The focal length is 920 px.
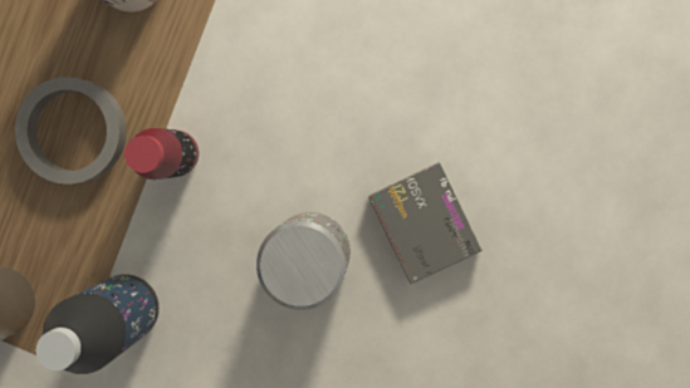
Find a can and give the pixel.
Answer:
(303, 261)

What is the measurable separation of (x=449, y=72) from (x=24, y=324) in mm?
467

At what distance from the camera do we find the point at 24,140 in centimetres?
84.5

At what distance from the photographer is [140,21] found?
85.9 cm

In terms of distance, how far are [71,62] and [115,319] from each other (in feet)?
0.883

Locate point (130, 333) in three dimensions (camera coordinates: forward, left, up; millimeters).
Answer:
(773, 182, -118)

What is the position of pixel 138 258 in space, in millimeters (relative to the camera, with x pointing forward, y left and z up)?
(871, 196, -61)

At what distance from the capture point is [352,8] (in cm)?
85.0

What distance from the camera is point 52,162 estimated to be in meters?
0.869

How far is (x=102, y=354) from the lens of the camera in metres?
0.728

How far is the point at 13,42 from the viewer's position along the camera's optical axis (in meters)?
0.865

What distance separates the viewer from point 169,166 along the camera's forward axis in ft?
2.530

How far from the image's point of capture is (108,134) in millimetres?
841

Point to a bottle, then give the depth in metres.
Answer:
(97, 324), 0.723 metres
